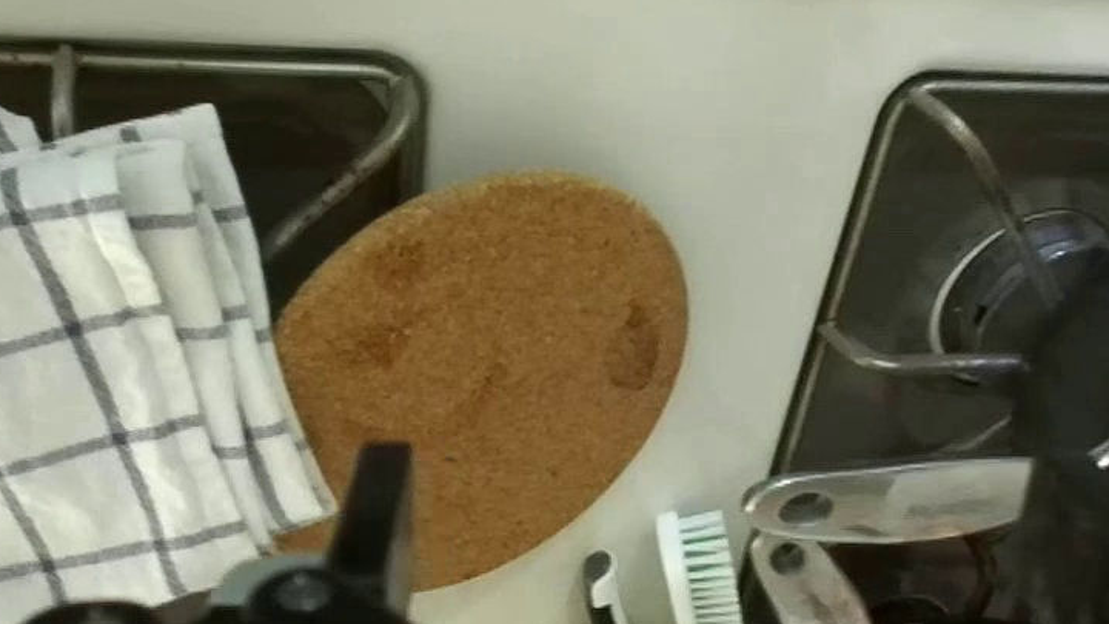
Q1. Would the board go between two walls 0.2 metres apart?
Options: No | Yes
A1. Yes

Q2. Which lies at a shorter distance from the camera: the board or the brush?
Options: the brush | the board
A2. the board

